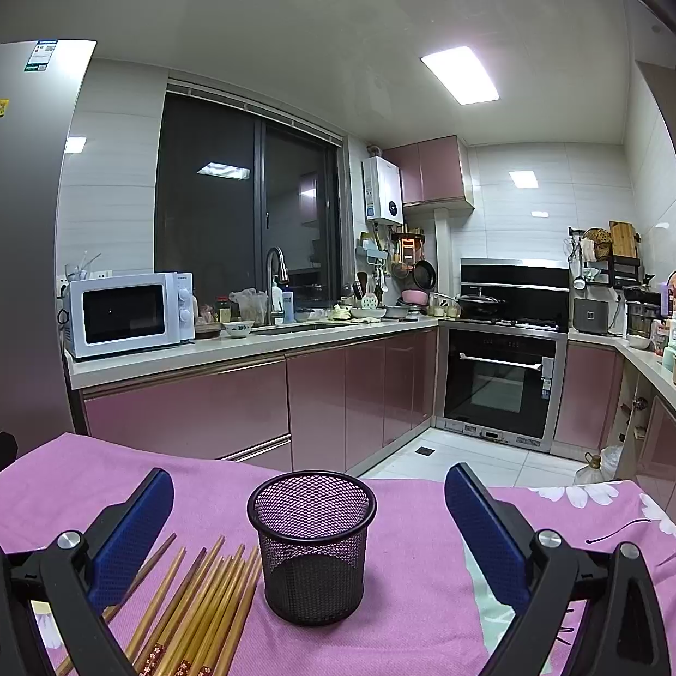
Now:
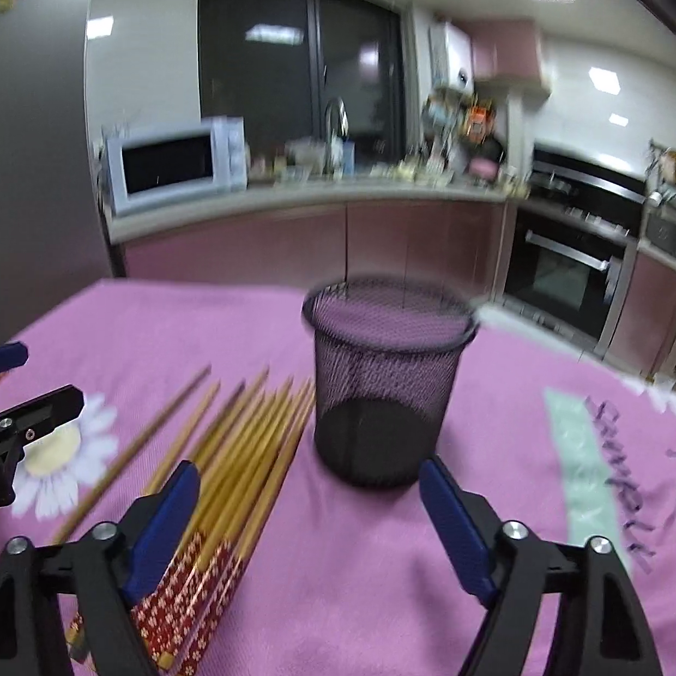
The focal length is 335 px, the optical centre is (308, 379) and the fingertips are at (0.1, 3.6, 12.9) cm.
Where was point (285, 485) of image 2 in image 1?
[246, 627]
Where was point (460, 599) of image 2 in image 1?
out of view
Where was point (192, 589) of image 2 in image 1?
out of view
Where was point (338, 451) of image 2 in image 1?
[283, 602]
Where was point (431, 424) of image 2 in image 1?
[353, 577]
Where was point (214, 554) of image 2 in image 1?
out of view
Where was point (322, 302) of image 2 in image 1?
[261, 498]
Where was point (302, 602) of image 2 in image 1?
out of view
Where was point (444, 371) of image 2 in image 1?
[356, 543]
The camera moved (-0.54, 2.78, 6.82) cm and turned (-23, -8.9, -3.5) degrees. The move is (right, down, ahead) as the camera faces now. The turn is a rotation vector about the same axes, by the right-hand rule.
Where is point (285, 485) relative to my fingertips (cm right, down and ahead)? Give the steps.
Match in image 1: (246, 627)
Lens distortion: too large to triangulate
Estimated depth: about 18.4 cm
Right of the camera: about -1.4 cm
Down from the camera: about 6.0 cm
Offset = (right, down, depth) - fingertips = (-1.4, 6.0, 18.4) - (0.1, 3.6, 12.9) = (-1.5, 2.4, 5.5) cm
Between the fingers? no
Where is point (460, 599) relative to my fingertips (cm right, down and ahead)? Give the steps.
Match in image 1: out of view, so can't triangulate
Estimated depth: about 11.9 cm
Right of the camera: about 7.0 cm
Down from the camera: about 10.2 cm
Offset = (right, down, depth) - fingertips = (7.0, 10.2, 11.9) - (0.1, 3.6, 12.9) = (6.9, 6.6, -1.0) cm
Between the fingers? no
